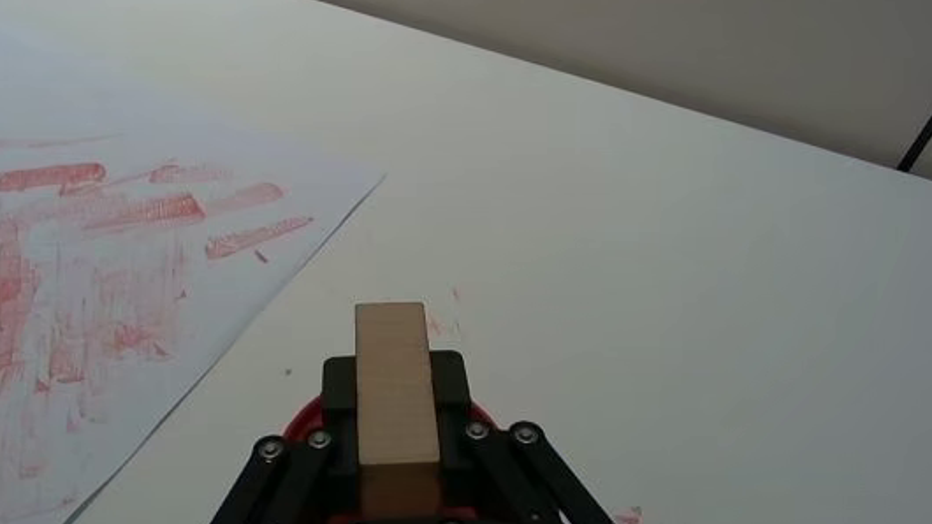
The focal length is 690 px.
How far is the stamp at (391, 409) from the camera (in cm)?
15.2
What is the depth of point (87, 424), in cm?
19.2
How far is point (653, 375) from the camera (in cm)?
21.4
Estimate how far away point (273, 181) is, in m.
0.27
